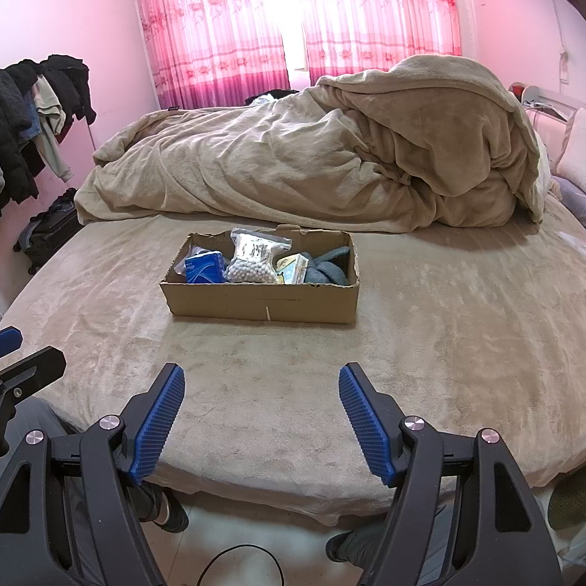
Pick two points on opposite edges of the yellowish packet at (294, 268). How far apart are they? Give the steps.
Actual span ≈ 4.0 cm
Endpoints: (276, 268), (307, 268)
Apparent span = 307 − 276 = 31 px
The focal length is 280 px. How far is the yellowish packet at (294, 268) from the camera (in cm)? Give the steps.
Distance from the camera = focal length × actual span / apparent span = 280 × 4.0 / 31 = 36.1 cm
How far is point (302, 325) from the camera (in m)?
0.362
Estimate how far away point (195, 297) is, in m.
0.358
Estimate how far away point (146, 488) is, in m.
0.475
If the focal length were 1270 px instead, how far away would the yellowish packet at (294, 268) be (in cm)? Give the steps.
Distance from the camera = focal length × actual span / apparent span = 1270 × 4.0 / 31 = 163.9 cm
